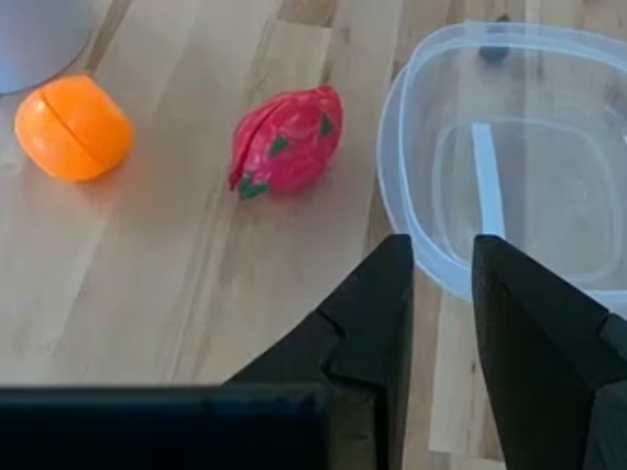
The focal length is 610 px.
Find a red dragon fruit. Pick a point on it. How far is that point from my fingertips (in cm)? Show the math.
Where the fingertips would meet: pixel (454, 269), depth ≈ 11.0 cm
Red dragon fruit: pixel (291, 130), depth ≈ 30.3 cm
Ahead = object depth - fingertip depth = 30.3 - 11.0 = 19.3 cm
Right of the fingertips ≈ -6.3 cm
Down from the fingertips ≈ -3.6 cm
Total distance = √(ahead² + right² + down²) = √(19.3² + (-6.3)² + (-3.6)²) = 20.6 cm
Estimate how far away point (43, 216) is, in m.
0.311
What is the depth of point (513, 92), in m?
0.389
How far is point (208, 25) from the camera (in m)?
0.391
